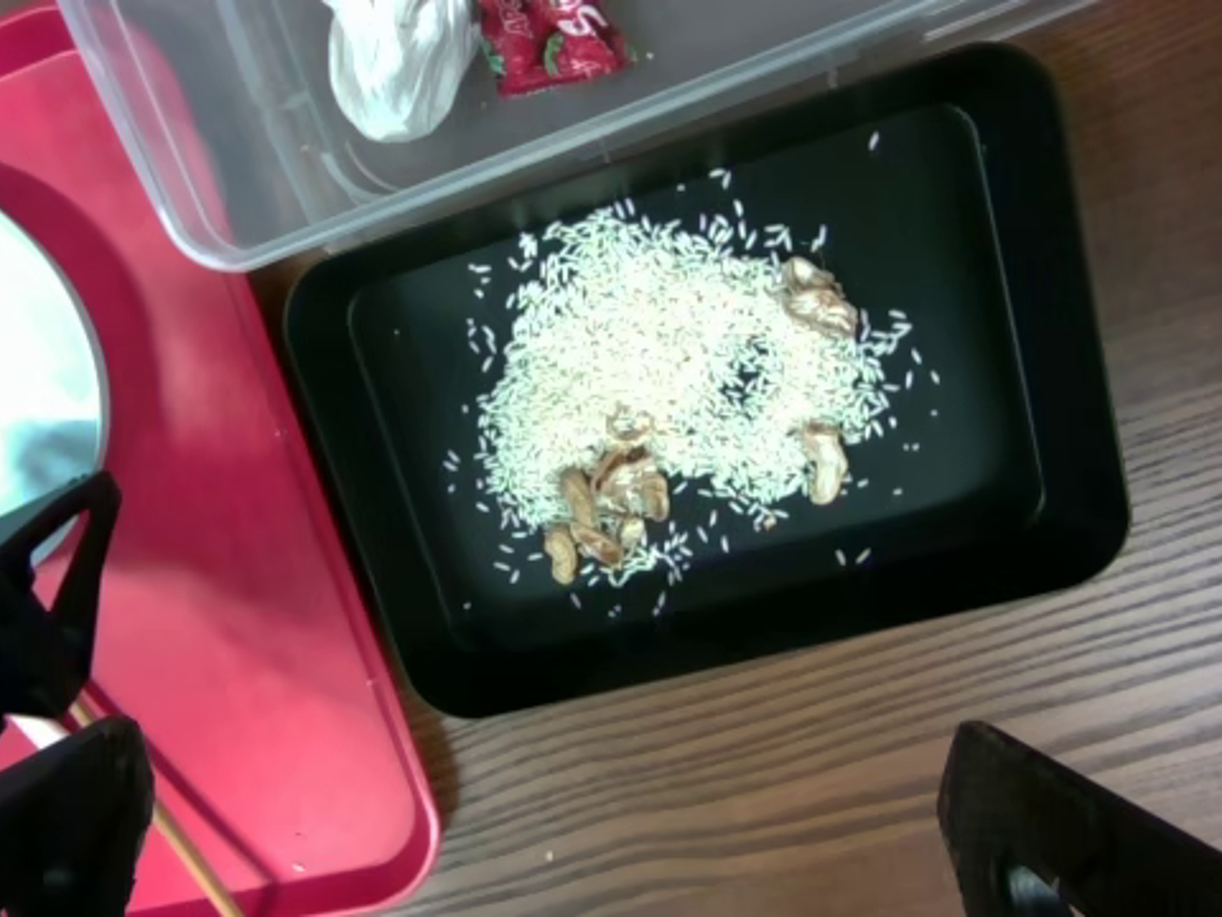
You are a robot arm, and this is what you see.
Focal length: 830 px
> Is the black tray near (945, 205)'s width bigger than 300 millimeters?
No.
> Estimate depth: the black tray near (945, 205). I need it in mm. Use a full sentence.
The black tray near (945, 205) has a depth from the camera of 301 millimeters.
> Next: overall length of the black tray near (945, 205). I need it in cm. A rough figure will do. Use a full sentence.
The longest side of the black tray near (945, 205) is approximately 28 centimeters.
